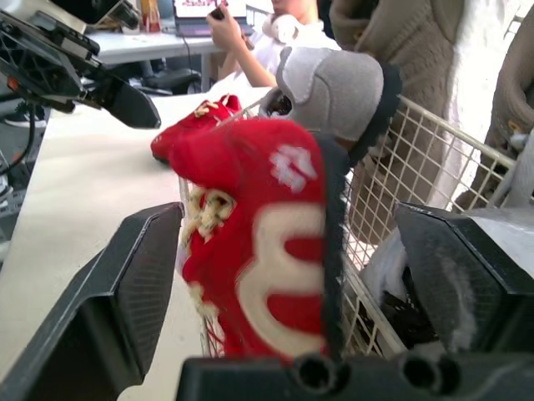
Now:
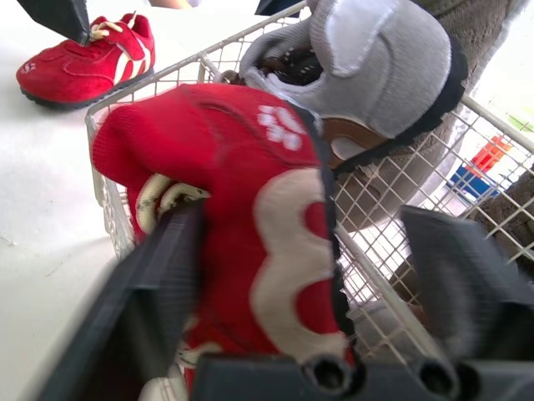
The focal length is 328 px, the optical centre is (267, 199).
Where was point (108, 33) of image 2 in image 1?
[208, 110]
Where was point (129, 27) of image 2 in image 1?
[223, 104]
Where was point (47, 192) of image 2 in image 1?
hidden
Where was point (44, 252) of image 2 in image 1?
hidden
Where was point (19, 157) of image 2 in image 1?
[146, 197]
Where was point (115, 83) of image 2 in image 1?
hidden
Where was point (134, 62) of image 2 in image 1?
hidden
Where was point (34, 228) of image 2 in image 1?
hidden
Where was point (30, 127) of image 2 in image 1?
[155, 178]
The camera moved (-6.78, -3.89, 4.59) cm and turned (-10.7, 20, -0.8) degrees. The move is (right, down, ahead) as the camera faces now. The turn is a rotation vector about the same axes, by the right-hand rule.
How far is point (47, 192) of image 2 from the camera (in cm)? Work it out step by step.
Match in image 1: hidden, so can't triangulate
Depth by eye: about 26.4 cm
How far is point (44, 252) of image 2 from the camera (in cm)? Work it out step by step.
Match in image 1: hidden, so can't triangulate
Depth by eye: about 23.1 cm
